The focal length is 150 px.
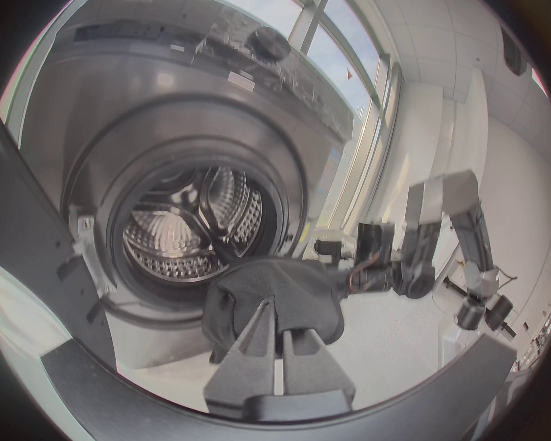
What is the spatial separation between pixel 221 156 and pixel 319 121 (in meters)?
0.20

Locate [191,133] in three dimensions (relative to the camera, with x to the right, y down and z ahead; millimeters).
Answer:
(-102, -105, 151)

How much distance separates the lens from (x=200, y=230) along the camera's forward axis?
0.52 meters

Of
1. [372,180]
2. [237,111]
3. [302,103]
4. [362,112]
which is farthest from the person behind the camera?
[372,180]

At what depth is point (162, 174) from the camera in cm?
14.6

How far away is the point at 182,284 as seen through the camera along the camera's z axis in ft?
0.98

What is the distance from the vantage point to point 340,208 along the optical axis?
1.90 meters

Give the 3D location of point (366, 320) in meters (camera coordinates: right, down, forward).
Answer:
(0.548, 0.605, 0.704)

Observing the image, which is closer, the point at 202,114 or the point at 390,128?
the point at 202,114

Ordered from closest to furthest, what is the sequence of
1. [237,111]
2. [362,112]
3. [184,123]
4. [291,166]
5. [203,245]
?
1. [184,123]
2. [237,111]
3. [291,166]
4. [203,245]
5. [362,112]

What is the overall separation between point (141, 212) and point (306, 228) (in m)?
0.50

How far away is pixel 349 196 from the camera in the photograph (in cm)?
183.5

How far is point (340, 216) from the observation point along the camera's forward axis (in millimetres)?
1945

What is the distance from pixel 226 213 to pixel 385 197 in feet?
7.52

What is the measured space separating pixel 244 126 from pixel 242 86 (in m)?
0.06

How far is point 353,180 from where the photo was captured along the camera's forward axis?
5.766ft

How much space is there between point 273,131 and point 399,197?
2.39 metres

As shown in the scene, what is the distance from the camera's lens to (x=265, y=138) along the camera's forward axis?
0.703 ft

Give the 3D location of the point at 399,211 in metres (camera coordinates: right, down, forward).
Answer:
(1.825, -0.135, 1.781)

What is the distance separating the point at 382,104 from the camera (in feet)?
4.68

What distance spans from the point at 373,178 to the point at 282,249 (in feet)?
6.85

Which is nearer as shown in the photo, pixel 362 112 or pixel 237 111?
pixel 237 111

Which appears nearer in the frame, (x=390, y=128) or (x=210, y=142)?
(x=210, y=142)
